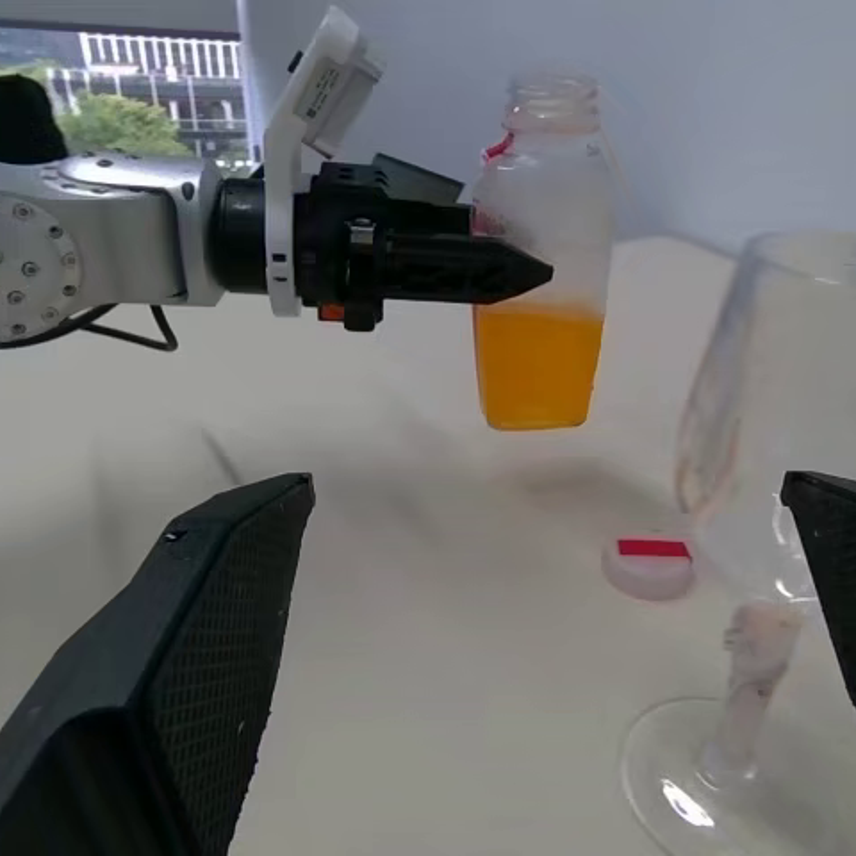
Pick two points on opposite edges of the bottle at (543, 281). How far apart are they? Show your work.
Actual size ~ 16.1 cm
Edges: (543, 74), (543, 428)
Size in pixels = 428 - 74 = 354 px
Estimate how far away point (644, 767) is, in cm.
23.1
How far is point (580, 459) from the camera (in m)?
0.405
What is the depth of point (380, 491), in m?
0.370
